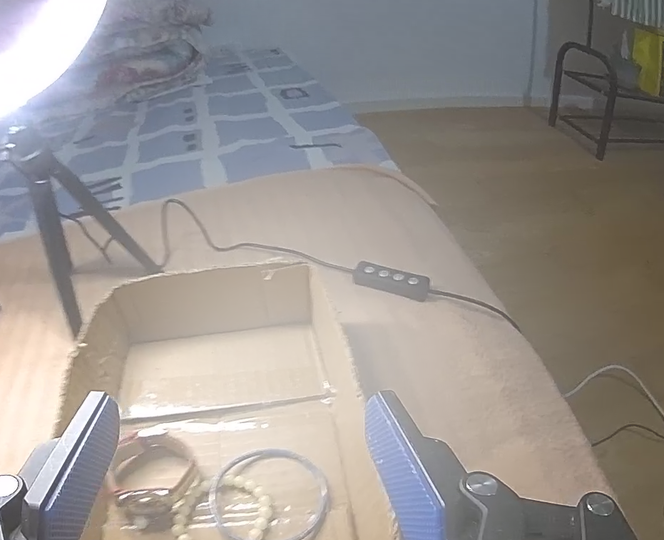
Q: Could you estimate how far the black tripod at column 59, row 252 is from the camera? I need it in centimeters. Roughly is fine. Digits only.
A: 32
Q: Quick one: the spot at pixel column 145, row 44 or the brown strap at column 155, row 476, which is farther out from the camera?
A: spot at pixel column 145, row 44
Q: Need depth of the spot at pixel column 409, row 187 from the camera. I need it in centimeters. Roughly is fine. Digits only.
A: 55
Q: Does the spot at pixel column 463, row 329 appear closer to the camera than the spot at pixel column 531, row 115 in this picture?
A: Yes
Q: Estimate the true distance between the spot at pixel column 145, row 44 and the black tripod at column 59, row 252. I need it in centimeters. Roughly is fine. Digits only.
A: 79
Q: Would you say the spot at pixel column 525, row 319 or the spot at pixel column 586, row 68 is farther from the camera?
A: spot at pixel column 586, row 68
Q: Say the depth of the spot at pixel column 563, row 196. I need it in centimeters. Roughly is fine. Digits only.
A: 118
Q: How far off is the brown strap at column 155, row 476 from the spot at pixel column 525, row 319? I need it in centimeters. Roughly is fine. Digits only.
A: 76
